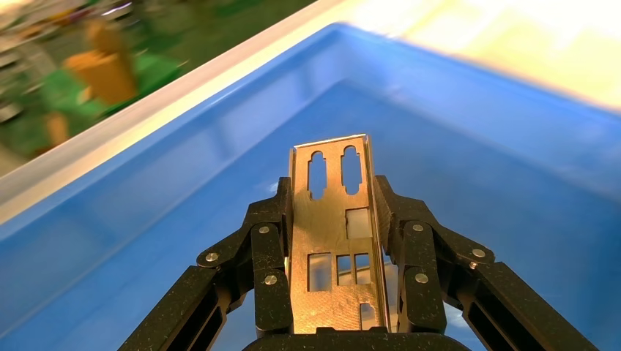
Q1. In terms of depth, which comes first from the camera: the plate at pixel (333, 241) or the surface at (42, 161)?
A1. the plate at pixel (333, 241)

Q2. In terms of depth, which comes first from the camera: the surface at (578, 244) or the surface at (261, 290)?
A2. the surface at (261, 290)

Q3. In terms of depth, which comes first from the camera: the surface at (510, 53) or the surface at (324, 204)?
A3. the surface at (324, 204)

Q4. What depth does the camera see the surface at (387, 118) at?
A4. around 32.2 centimeters

